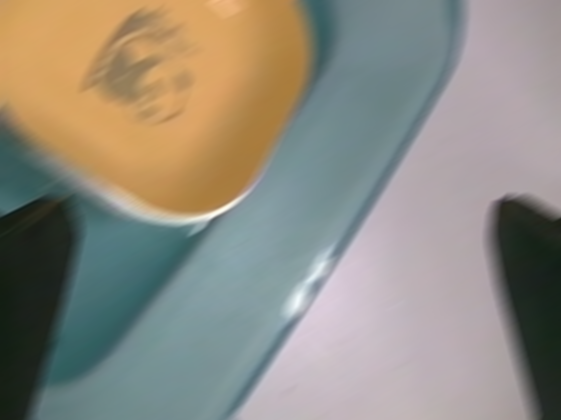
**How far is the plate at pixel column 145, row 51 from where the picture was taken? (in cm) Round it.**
~35 cm.

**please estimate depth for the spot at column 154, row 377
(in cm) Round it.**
~39 cm.

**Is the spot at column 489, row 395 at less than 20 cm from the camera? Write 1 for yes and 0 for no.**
0

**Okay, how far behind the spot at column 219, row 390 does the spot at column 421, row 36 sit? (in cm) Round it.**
~7 cm.

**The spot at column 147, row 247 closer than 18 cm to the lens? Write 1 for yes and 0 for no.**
0

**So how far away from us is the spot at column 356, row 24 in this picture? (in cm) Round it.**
~46 cm.

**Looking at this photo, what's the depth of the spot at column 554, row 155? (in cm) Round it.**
~56 cm.

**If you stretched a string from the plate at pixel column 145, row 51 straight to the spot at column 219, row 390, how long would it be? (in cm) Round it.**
~17 cm.

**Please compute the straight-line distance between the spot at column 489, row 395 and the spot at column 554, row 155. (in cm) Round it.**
~20 cm.

